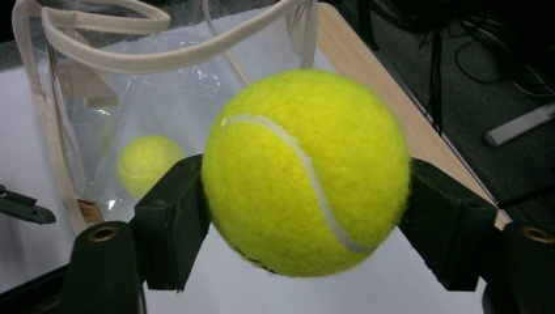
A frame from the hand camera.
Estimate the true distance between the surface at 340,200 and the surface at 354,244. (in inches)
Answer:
0.5
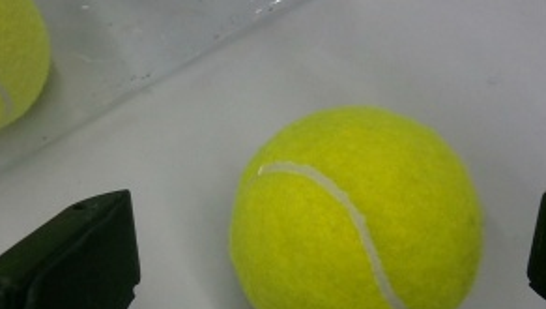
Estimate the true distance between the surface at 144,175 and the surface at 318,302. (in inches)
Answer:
3.8
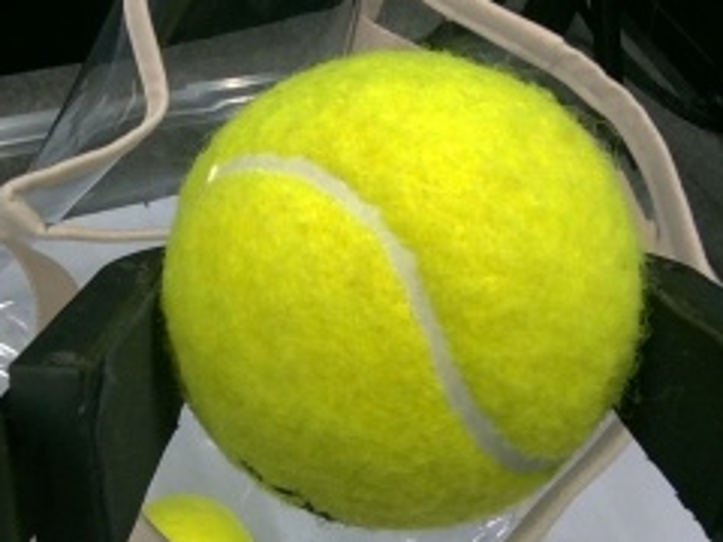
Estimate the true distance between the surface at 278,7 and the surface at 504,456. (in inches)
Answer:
9.0
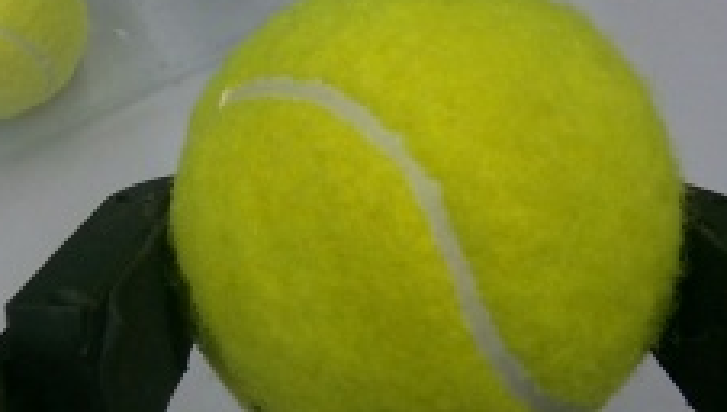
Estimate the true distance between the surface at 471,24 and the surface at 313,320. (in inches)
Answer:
1.4
